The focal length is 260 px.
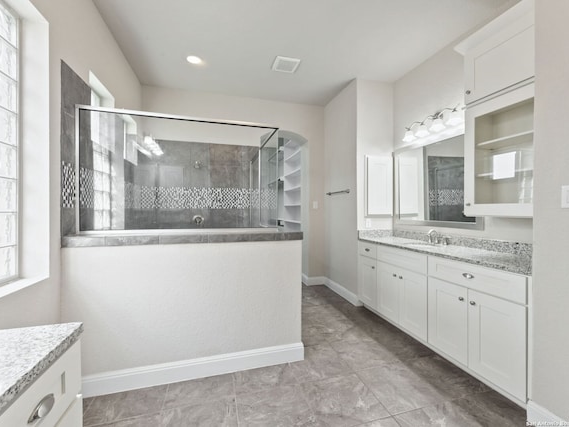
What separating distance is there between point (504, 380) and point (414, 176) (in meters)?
2.05

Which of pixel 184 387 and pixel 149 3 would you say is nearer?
pixel 184 387

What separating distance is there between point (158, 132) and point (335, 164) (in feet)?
7.85

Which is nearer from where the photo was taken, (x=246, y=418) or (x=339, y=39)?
(x=246, y=418)

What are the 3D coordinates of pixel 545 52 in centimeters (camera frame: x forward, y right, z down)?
(138, 141, -87)

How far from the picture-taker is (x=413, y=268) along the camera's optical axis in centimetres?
225

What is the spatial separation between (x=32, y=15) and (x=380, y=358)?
10.5 feet

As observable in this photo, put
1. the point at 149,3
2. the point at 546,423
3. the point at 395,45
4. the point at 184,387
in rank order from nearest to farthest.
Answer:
1. the point at 546,423
2. the point at 184,387
3. the point at 149,3
4. the point at 395,45

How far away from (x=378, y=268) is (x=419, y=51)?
230cm

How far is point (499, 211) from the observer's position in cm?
184

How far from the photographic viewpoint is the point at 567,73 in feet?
4.21

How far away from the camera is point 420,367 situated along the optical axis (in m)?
1.97

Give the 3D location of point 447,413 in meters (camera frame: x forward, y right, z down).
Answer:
(1.52, 0.96, 1.17)

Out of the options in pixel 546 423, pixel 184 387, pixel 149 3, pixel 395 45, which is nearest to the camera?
pixel 546 423

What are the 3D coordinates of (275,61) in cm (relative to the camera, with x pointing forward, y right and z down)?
(293, -9, -168)

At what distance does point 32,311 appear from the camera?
1.45 metres

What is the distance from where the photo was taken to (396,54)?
277cm

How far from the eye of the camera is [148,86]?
358cm

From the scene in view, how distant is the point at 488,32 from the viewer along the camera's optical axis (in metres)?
1.85

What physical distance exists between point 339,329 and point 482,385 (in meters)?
1.18

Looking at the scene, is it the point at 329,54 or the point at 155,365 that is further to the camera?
the point at 329,54

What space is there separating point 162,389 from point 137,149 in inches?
70.4

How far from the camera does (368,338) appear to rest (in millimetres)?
2442
